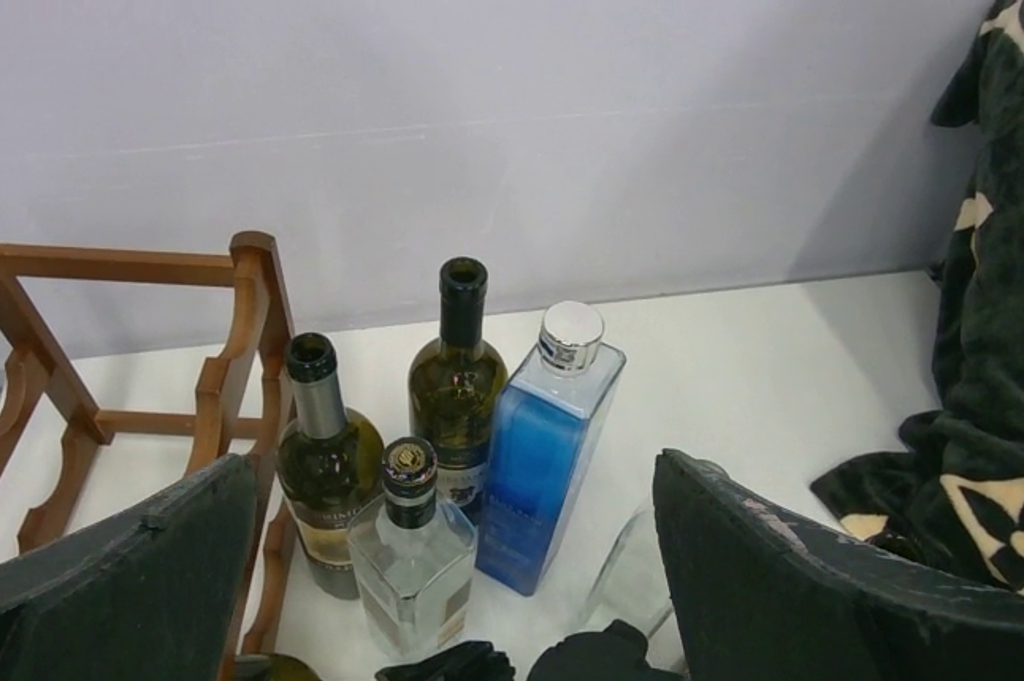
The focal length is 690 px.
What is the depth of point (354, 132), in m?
0.607
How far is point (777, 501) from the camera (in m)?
0.663
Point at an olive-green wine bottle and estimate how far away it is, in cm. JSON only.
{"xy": [330, 447], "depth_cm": 43.5}
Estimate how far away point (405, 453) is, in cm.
35.6
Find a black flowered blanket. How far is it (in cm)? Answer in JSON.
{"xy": [994, 502], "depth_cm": 57.0}
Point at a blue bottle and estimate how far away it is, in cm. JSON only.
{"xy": [555, 399], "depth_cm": 38.8}
